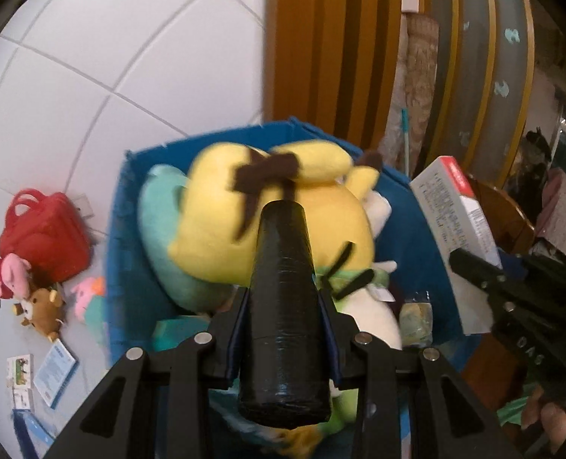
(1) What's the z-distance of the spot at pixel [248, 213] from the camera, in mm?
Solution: Approx. 188 millimeters
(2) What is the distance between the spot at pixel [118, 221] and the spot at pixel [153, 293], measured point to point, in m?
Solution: Approx. 0.093 meters
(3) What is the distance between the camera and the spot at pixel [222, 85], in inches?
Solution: Approx. 22.3 inches
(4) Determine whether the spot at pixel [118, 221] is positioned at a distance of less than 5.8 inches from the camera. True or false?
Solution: False
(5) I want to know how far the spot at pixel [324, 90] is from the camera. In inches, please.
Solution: Approx. 22.6 inches
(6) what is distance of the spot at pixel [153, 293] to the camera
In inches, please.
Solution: Approx. 9.0 inches
